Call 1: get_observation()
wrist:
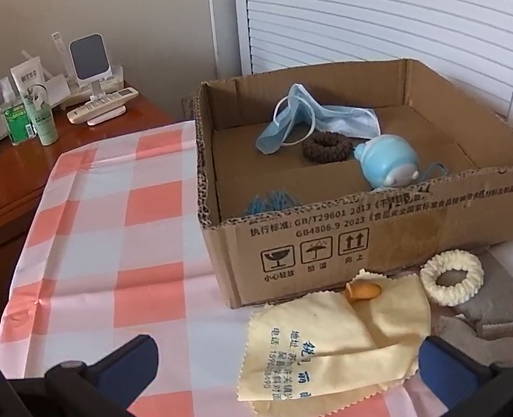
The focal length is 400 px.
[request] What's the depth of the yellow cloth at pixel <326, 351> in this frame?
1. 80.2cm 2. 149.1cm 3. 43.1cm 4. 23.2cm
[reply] 4
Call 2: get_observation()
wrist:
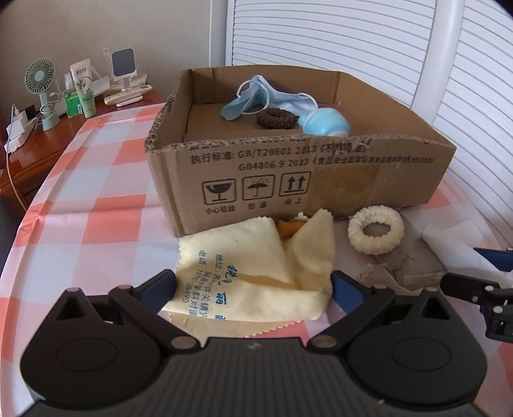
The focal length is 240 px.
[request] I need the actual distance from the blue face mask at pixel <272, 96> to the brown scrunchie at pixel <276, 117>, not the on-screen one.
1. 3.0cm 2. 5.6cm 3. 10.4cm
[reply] 2
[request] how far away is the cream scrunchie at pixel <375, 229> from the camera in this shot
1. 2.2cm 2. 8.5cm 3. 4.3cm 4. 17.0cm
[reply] 4
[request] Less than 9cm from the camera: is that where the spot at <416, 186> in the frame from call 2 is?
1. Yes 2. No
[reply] 2
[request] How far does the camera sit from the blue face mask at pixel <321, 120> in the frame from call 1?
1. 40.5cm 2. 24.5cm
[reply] 1
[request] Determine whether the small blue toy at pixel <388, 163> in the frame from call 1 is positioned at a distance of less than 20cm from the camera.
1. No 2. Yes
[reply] 1
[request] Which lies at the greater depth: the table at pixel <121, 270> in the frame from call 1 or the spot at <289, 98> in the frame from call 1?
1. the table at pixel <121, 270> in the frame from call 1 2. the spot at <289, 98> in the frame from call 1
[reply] 2
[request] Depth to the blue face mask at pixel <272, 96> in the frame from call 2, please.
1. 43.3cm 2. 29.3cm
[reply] 2
